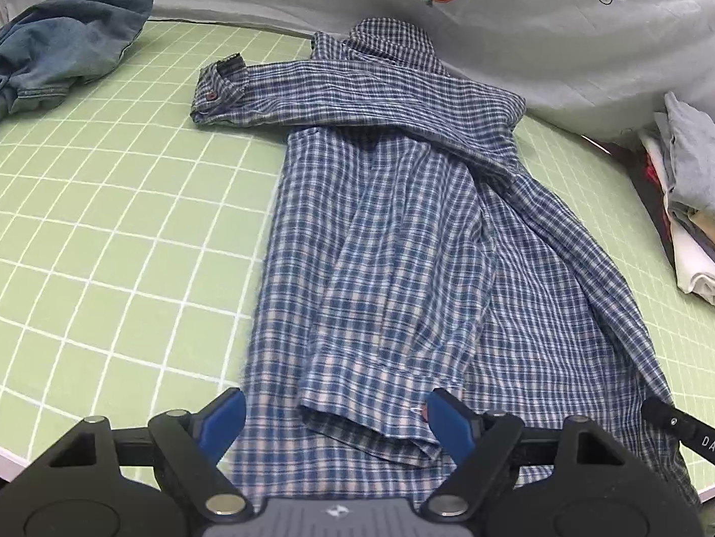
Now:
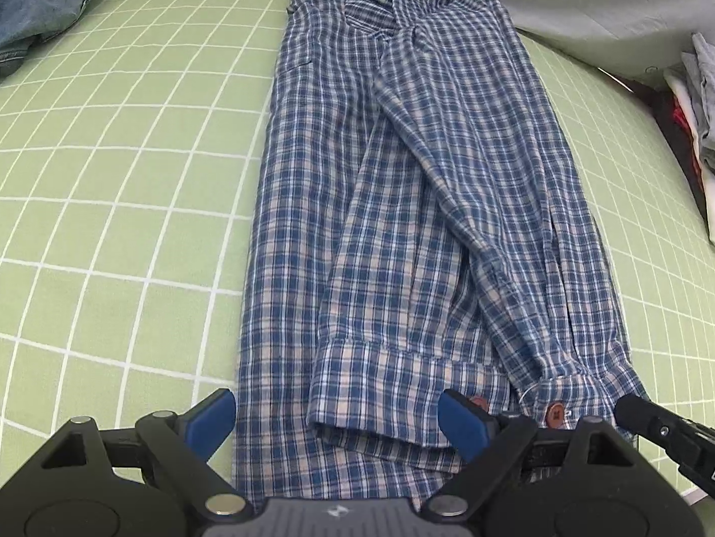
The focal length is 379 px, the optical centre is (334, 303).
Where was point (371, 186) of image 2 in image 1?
[358, 239]
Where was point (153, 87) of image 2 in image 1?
[186, 143]
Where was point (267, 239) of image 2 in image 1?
[274, 273]
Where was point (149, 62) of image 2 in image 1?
[183, 120]
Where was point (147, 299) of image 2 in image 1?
[177, 314]
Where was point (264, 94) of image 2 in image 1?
[279, 160]
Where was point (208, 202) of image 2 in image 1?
[230, 243]
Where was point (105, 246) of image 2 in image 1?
[145, 270]
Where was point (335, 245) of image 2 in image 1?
[326, 282]
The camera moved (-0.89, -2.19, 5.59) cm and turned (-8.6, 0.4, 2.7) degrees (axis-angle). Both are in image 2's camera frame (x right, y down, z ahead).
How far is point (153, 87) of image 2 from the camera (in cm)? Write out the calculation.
In image 1: (186, 143)
Lens distortion: too large to triangulate
Depth ≈ 24.4 cm
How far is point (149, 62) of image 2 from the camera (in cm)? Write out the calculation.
In image 1: (183, 120)
Lens distortion: too large to triangulate
Depth ≈ 25.5 cm
